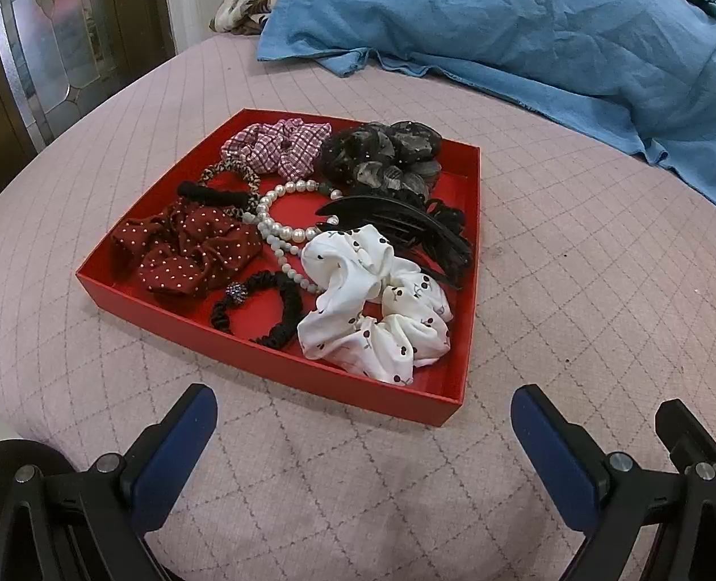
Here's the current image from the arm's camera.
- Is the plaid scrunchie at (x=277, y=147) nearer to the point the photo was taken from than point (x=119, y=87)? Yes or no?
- Yes.
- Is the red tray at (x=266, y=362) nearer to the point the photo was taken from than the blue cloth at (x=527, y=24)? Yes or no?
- Yes.
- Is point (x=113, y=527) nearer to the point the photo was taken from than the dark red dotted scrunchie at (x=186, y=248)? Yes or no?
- Yes.
